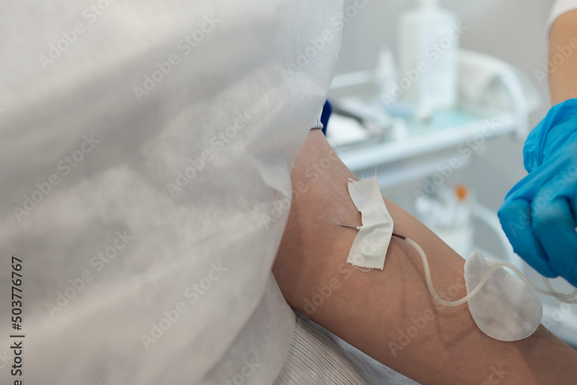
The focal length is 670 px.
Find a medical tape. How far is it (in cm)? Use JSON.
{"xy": [370, 226], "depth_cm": 43.2}
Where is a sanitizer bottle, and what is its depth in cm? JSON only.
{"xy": [427, 48], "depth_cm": 106.4}
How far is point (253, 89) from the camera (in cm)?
37.4
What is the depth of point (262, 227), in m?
0.36
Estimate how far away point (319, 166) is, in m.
0.45
